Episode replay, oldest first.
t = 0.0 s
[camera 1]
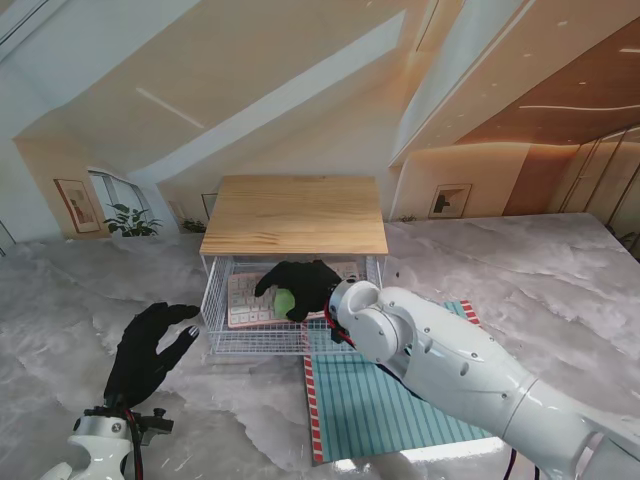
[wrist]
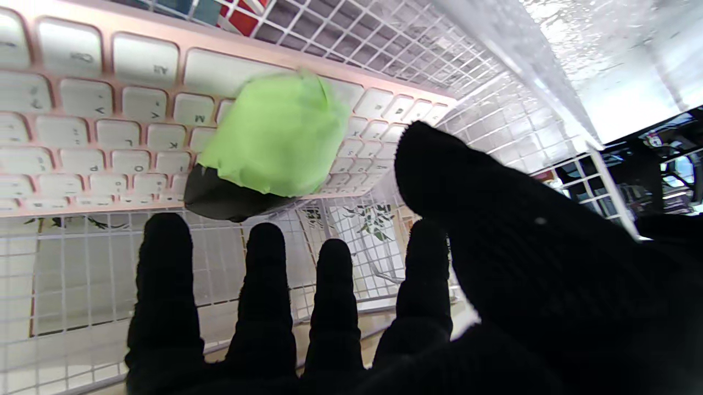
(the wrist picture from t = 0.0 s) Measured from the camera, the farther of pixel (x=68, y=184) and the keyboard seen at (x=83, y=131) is pixel (x=68, y=184).
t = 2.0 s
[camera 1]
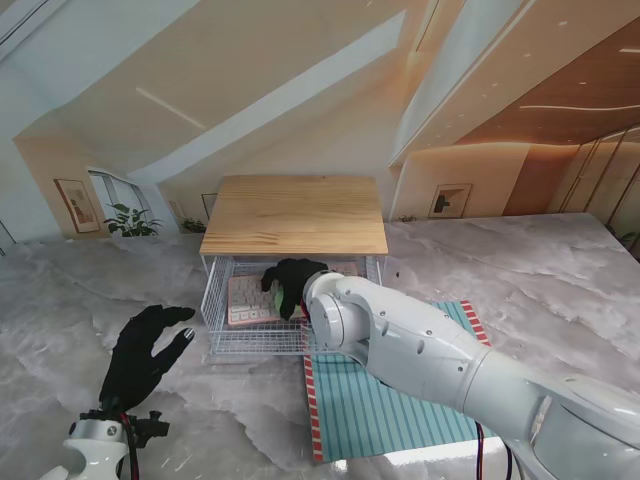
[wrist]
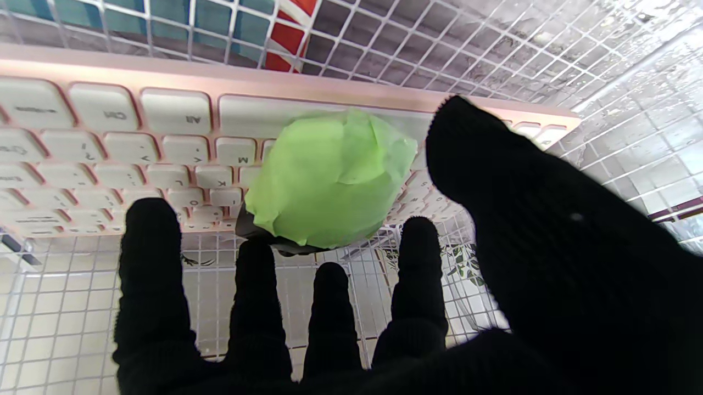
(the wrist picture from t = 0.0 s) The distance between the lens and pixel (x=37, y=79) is 101 millimetres.
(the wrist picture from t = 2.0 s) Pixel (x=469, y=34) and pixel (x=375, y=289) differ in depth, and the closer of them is pixel (x=469, y=34).
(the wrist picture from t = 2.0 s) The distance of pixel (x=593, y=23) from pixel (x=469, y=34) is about 69 millimetres.
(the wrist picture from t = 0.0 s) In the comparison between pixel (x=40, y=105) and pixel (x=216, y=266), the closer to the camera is pixel (x=40, y=105).
